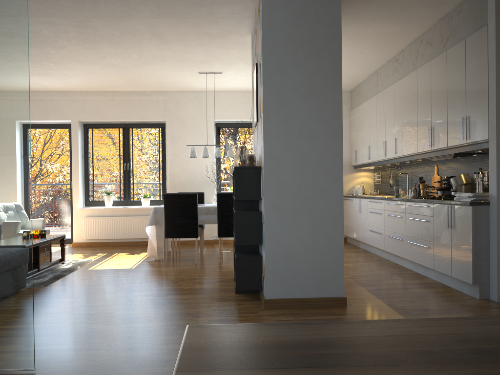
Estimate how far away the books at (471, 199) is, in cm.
401.9
